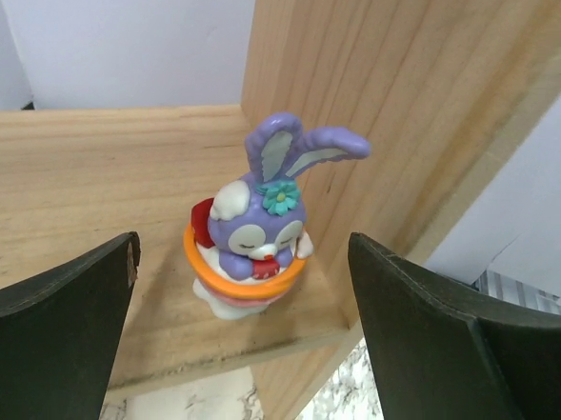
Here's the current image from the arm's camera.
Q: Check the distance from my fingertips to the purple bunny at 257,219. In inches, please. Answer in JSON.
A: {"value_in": 1}
